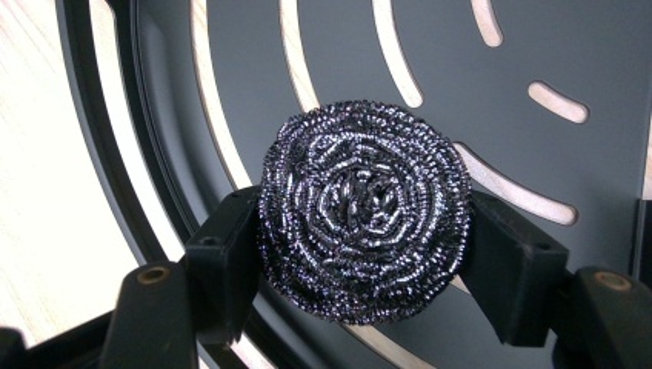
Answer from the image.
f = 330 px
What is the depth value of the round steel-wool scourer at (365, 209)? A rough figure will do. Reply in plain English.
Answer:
The z-distance from the camera to the round steel-wool scourer at (365, 209) is 7 cm.
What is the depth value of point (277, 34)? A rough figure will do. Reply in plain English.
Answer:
The z-distance from the camera to point (277, 34) is 14 cm.
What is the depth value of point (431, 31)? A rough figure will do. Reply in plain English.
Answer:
The z-distance from the camera to point (431, 31) is 14 cm.
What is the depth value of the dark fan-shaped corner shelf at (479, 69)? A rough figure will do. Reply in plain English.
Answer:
The z-distance from the camera to the dark fan-shaped corner shelf at (479, 69) is 13 cm.
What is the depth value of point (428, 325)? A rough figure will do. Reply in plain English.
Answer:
The z-distance from the camera to point (428, 325) is 13 cm.
